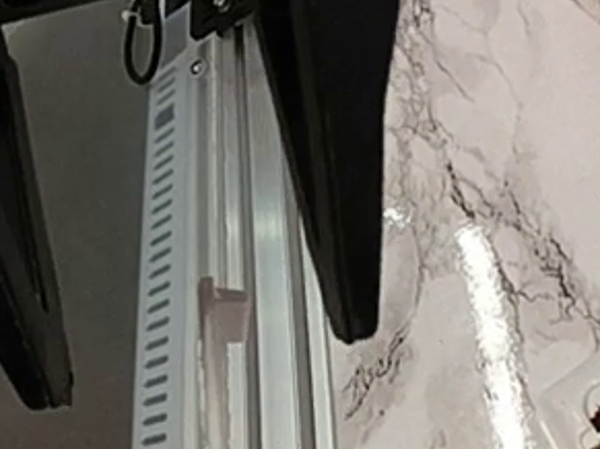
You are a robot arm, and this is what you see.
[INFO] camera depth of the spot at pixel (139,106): 487 mm.
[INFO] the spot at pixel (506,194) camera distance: 277 mm.
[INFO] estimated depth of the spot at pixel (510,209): 273 mm.
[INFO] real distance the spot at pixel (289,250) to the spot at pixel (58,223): 231 mm.
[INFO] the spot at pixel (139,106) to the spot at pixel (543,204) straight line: 314 mm.
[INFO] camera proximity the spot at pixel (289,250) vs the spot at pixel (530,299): The spot at pixel (530,299).
